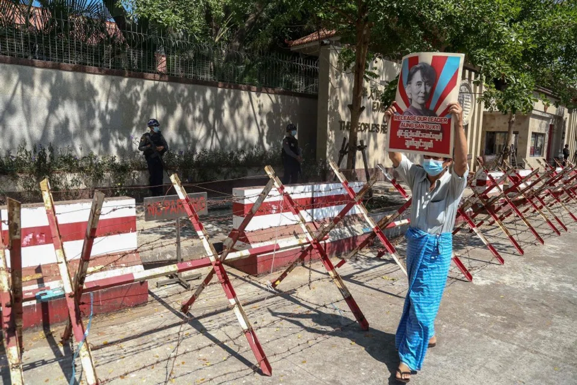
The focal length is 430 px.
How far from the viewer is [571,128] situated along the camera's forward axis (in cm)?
3216

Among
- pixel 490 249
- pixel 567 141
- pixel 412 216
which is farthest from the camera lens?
pixel 567 141

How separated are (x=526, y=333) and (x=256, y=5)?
1192cm

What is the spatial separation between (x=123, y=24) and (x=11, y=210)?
372 inches

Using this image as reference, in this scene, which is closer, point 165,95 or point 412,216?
point 412,216

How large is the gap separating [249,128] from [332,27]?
4228 millimetres

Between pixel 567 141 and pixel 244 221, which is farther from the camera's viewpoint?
pixel 567 141

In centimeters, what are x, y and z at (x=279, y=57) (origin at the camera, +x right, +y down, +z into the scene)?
(-31, -443, 1399)

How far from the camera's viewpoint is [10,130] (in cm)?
864

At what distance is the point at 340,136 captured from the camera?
1405 centimetres

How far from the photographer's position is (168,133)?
1113cm

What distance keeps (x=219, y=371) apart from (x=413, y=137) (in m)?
2.69

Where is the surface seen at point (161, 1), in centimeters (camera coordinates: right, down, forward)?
(-312, -469, 1048)

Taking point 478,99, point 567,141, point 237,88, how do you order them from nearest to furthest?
point 478,99, point 237,88, point 567,141

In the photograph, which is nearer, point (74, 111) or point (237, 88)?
point (74, 111)

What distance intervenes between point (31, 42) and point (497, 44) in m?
9.05

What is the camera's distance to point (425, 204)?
12.6ft

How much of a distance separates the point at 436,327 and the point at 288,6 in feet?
22.4

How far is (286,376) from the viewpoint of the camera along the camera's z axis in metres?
3.65

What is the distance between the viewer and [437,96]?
12.0ft

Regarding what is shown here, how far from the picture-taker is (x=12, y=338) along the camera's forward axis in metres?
2.83

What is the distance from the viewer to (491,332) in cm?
457

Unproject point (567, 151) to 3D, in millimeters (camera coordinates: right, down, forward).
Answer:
(17492, -2547, 26781)
